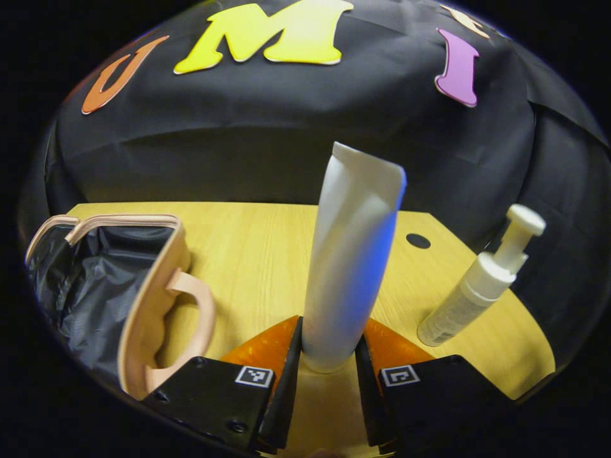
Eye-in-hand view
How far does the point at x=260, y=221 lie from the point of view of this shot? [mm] 359 mm
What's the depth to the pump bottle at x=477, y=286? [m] 0.106 m
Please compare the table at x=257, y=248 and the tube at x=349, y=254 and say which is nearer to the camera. the tube
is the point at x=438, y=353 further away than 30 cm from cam no
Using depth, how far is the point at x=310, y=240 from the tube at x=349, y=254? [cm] 24.6 cm
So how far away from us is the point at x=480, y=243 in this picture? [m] 0.512 m
